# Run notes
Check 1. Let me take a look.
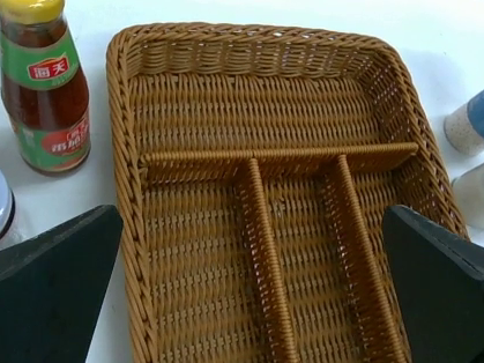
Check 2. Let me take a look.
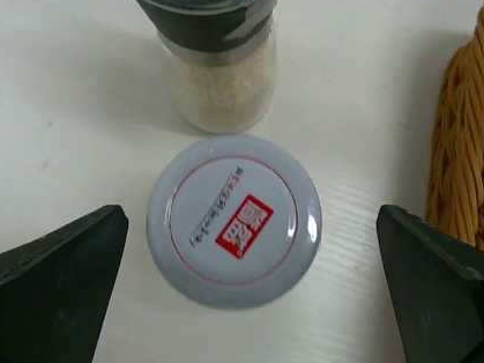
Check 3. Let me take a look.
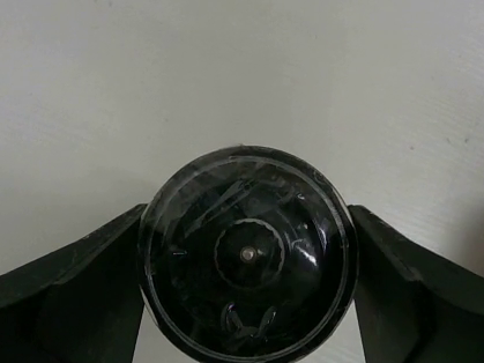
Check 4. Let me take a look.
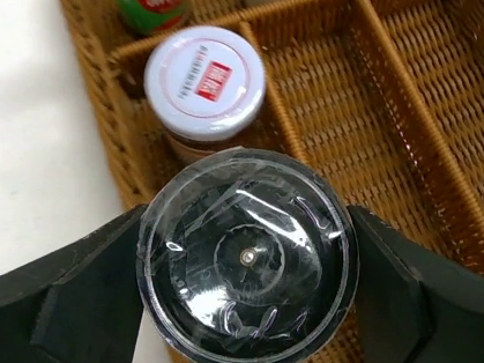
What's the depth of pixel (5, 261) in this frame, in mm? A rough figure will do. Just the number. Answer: 312
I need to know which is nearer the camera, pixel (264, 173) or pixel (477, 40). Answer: pixel (264, 173)
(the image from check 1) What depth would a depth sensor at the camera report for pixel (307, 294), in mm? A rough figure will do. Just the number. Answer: 387
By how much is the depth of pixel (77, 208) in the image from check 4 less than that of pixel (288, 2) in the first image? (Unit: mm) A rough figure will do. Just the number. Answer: 203
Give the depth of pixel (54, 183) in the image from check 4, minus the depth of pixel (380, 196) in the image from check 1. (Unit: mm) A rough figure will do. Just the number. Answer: -122
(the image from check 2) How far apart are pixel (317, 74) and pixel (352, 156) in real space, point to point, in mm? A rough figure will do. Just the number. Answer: 54
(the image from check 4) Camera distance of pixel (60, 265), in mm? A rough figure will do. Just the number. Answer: 95
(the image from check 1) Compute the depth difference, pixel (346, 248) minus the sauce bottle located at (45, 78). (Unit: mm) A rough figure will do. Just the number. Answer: 140
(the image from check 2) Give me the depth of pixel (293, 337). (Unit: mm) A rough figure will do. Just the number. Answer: 239
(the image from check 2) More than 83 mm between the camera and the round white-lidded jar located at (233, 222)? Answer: yep
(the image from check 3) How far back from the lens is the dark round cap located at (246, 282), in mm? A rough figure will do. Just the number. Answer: 123
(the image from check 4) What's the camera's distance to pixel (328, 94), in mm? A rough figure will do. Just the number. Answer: 331
